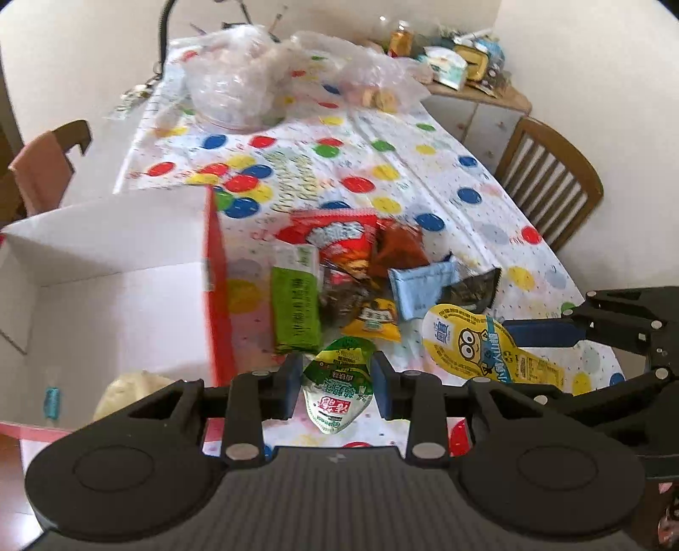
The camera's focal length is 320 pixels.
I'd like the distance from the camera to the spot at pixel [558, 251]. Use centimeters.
95.1 centimetres

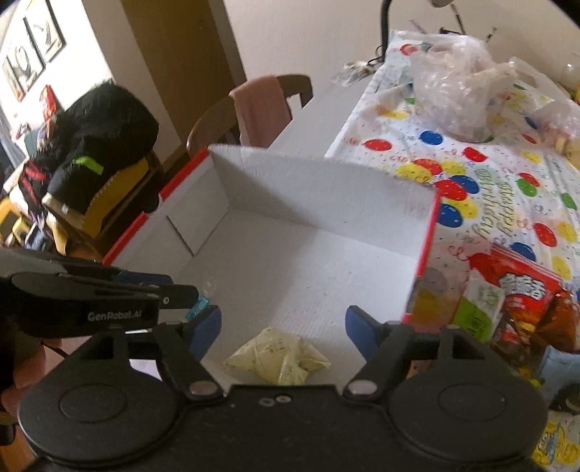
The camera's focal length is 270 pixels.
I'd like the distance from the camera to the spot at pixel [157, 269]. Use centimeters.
29.4 centimetres

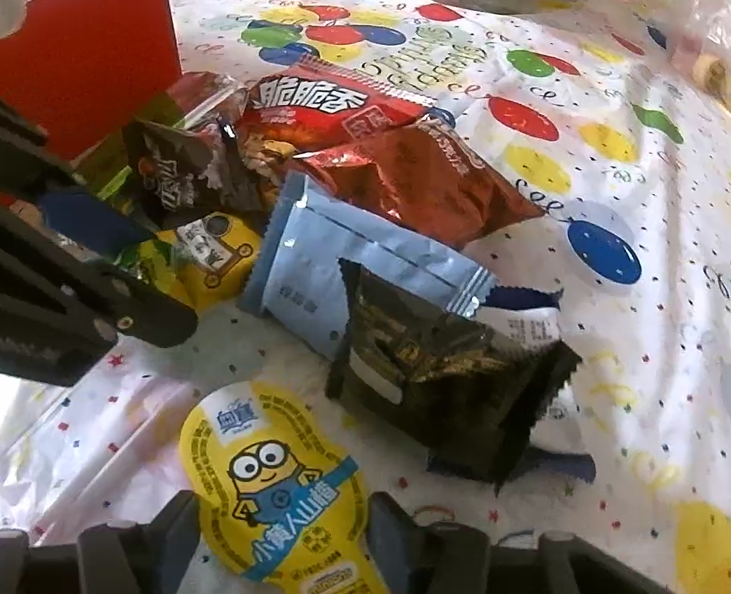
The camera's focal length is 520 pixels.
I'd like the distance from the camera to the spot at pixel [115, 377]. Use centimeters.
17.9 centimetres

